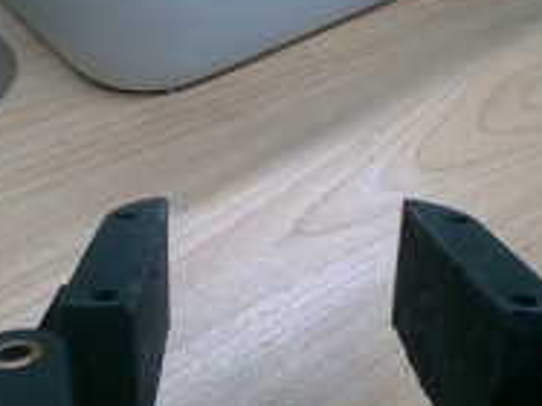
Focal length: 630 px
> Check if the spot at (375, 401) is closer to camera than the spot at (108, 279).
No
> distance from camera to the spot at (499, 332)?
About 7.3 cm
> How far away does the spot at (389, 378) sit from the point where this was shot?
About 13.7 cm
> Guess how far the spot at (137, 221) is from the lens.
About 9.2 cm
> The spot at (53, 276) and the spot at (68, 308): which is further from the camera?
The spot at (53, 276)
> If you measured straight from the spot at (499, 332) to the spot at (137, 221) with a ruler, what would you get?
About 5.1 cm
